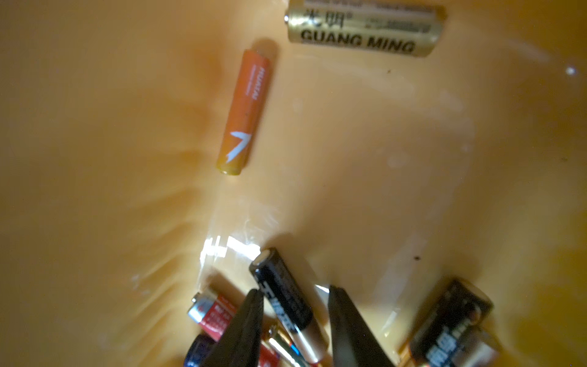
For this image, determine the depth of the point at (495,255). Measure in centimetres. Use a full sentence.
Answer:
In camera coordinates, the point at (495,255) has a depth of 8.3 cm.
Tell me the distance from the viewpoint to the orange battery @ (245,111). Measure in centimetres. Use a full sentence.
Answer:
The distance from the camera to the orange battery @ (245,111) comes out to 7.6 cm.
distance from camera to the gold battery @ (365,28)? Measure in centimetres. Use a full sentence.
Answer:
From where the picture was taken, the gold battery @ (365,28) is about 6.4 cm away.
